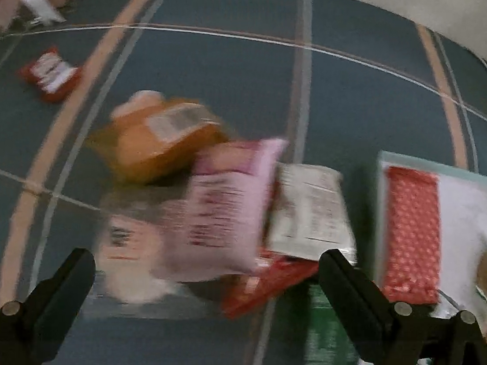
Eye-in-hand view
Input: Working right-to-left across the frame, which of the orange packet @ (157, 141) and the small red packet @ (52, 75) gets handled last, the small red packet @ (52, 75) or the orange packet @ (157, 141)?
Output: The small red packet.
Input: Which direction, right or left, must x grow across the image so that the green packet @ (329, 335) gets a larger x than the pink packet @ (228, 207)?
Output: Right.
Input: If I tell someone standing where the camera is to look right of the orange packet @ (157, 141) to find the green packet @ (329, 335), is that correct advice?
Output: Yes.
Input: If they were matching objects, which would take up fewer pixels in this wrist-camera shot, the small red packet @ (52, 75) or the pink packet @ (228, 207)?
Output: The small red packet.
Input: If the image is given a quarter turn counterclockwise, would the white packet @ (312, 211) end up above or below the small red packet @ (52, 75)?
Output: Above.
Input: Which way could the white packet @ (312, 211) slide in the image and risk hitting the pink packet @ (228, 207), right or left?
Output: Left.
